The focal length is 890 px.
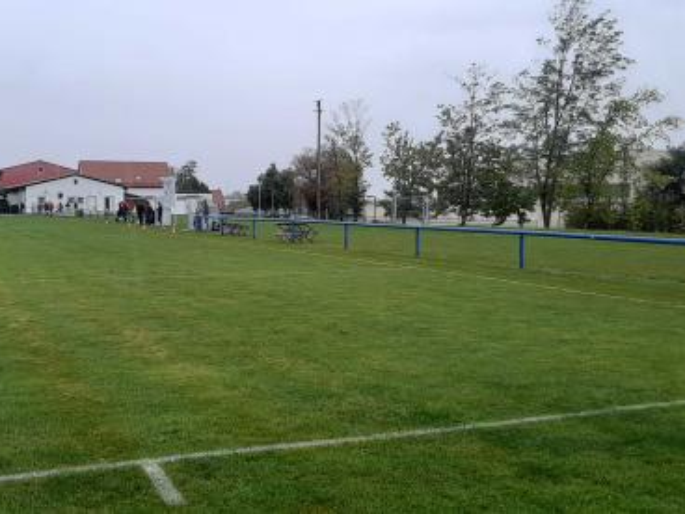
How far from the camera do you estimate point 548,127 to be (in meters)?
56.4

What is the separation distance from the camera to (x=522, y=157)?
57515mm

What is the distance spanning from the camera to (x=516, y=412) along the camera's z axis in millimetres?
5738

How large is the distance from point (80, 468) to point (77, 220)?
55110mm

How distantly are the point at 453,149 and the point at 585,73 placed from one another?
11.4m

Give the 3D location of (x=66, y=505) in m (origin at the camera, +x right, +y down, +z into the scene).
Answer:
(-1.23, 1.11, 3.92)

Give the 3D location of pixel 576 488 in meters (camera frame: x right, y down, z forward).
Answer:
(1.09, 1.09, 4.26)

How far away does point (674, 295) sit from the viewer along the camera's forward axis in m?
13.4

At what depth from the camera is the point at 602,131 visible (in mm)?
54757

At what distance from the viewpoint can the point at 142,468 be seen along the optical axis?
4445 millimetres

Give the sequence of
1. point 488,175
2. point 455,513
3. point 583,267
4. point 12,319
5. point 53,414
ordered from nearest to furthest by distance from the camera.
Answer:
point 455,513
point 53,414
point 12,319
point 583,267
point 488,175

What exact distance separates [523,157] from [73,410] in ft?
177

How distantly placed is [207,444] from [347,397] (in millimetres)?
1424

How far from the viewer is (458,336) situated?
8808 millimetres

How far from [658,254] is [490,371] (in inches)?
714

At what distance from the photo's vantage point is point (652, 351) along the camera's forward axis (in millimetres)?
8156

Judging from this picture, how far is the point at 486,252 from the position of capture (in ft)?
80.8

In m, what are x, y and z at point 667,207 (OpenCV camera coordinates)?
(20.04, -3.05, 56.49)

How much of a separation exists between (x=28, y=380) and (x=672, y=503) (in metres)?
4.47

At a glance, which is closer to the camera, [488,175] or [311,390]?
[311,390]

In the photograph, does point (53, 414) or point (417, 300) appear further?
point (417, 300)

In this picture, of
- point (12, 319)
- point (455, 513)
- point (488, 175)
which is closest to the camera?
point (455, 513)

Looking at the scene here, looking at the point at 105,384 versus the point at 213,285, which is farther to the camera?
the point at 213,285
